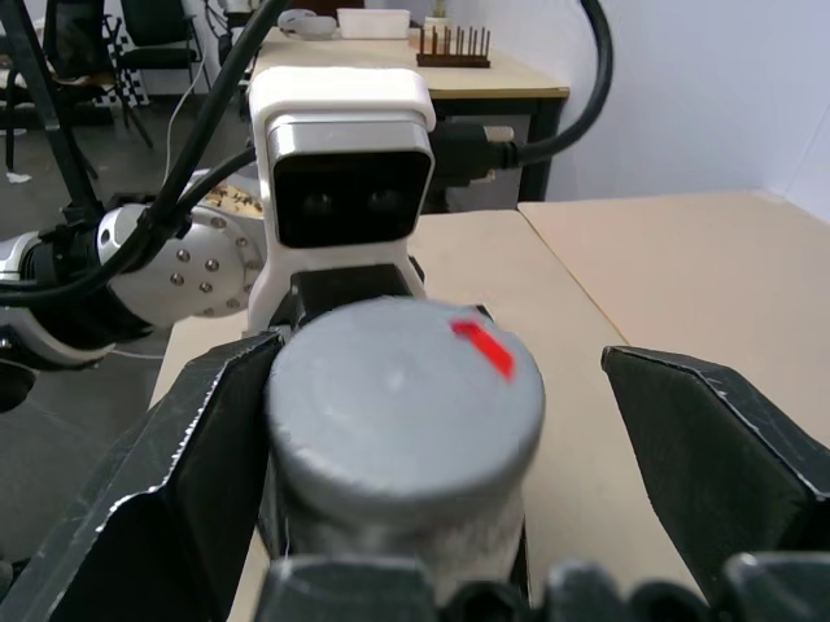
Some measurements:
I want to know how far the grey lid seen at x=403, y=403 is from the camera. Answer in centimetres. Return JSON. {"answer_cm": 8.1}
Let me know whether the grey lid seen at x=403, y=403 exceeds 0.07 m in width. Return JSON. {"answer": false}
